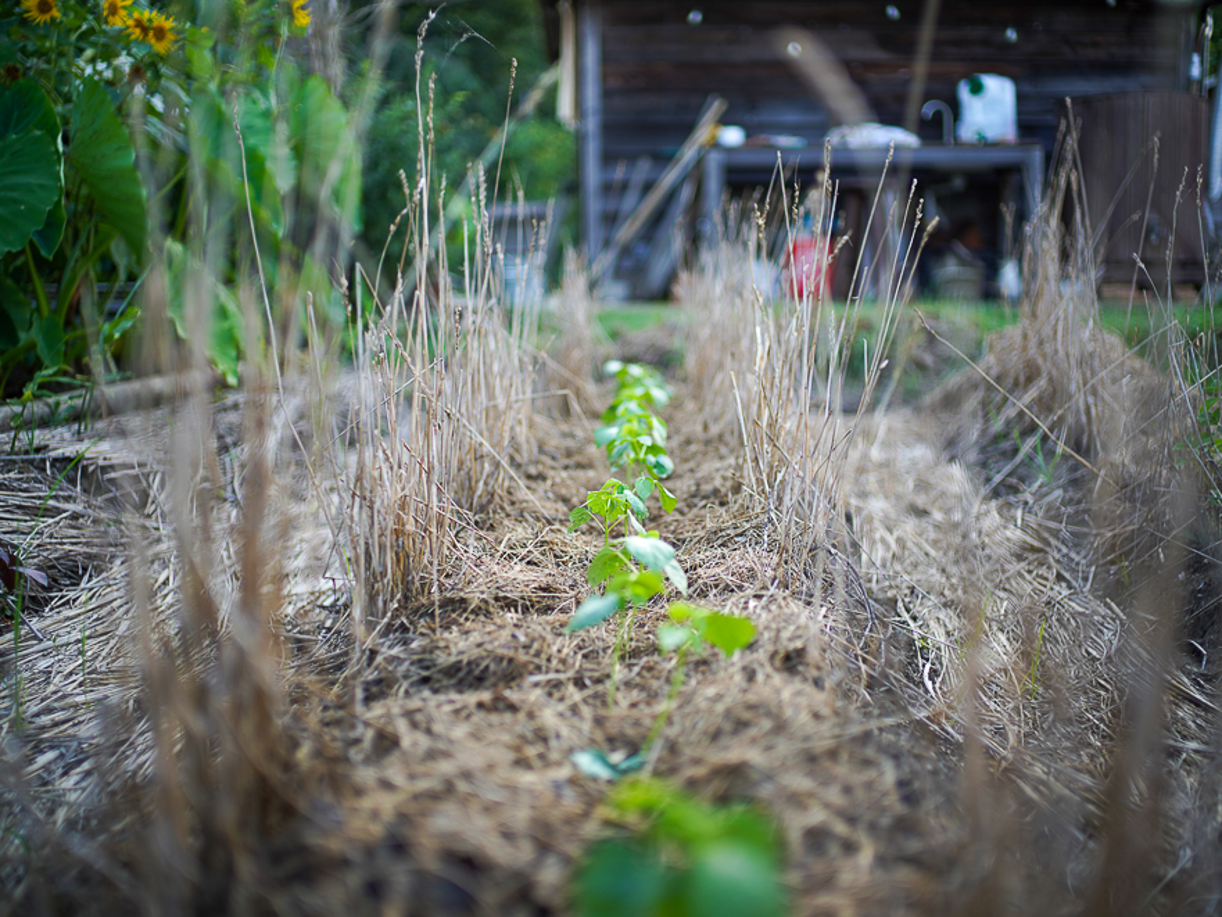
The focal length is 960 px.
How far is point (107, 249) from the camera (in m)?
2.961
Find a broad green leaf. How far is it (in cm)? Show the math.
Position in the image: (108, 164)
Opposite edges: (81, 81), (140, 258)
Span in pixels = √((140 − 81)² + (258 − 81)²) = 187 px
Physical span ≈ 49.2 cm
Depth = focal length × physical span / span in pixels = 960 × 49.2 / 187 = 252.6 cm
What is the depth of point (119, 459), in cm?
229.6
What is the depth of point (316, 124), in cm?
338.2
